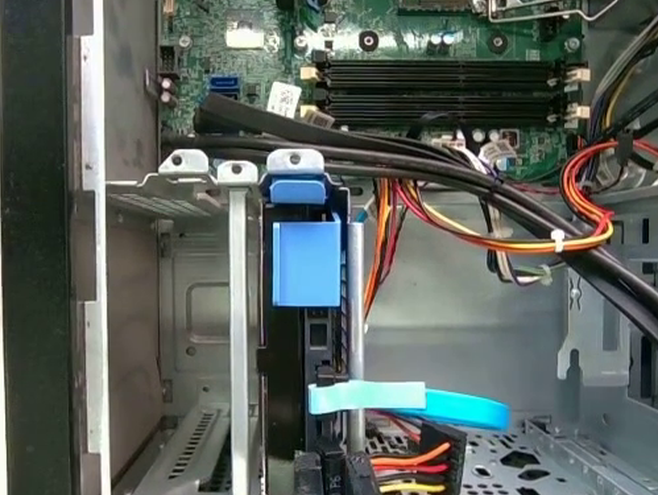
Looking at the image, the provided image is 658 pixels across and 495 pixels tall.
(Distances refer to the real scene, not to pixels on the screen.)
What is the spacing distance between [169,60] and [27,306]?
0.641 ft

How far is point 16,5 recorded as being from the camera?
0.459 ft

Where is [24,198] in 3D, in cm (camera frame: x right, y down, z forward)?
(-8.4, -1.3, 13.9)

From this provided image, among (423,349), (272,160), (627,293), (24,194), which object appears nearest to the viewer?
(24,194)

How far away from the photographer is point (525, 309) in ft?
1.074

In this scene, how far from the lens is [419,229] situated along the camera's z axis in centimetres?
32.5

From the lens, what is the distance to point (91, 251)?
0.147 metres

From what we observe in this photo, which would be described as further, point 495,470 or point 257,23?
point 257,23

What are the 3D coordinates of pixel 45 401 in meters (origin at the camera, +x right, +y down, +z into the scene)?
(-0.079, 0.043, 0.138)

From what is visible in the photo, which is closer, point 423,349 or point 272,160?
point 272,160

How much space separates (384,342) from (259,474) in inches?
6.60

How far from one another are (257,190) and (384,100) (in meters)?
0.158

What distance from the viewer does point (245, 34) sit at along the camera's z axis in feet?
0.986

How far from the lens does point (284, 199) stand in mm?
158

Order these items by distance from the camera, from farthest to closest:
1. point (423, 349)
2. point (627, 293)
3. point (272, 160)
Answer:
point (423, 349) > point (627, 293) > point (272, 160)

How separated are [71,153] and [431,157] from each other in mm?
160

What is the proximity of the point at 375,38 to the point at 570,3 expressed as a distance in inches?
4.35

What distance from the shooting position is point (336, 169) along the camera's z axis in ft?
0.757

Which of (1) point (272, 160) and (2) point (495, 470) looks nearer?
(1) point (272, 160)

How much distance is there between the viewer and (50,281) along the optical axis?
0.139 m

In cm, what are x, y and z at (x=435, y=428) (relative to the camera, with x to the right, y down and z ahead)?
(3.6, 6.2, 17.8)

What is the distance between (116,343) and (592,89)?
0.983 feet

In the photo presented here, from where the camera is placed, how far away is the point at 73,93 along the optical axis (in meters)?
0.144
